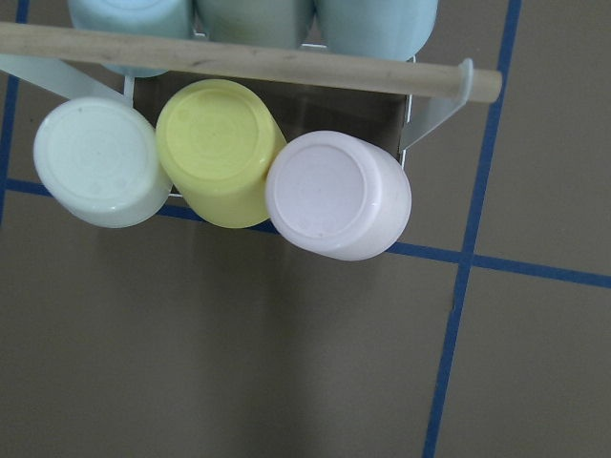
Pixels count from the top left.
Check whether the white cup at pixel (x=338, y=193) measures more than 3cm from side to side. yes
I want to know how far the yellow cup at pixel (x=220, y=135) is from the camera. around 20.6cm
